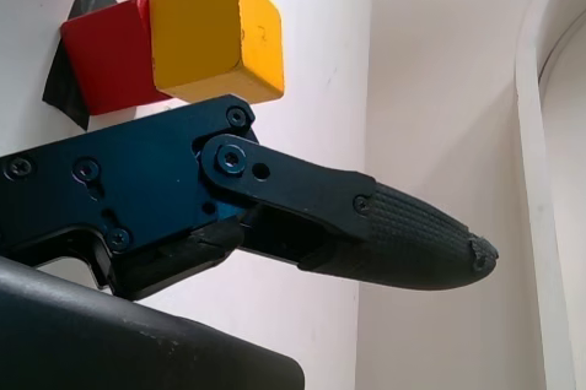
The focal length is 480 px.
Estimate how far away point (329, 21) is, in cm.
58.8
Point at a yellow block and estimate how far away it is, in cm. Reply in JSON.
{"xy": [214, 25], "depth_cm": 19.9}
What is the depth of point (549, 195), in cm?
49.1
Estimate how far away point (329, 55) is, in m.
0.58
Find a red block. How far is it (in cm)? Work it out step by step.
Location: (108, 41)
Endpoints: (103, 9), (124, 107)
Size in pixels = √((124 - 103)² + (107 - 9)²) = 100 px
Real size ≈ 4.4 cm
Depth = focal length × real size / size in pixels = 480 × 4.4 / 100 = 21.1 cm
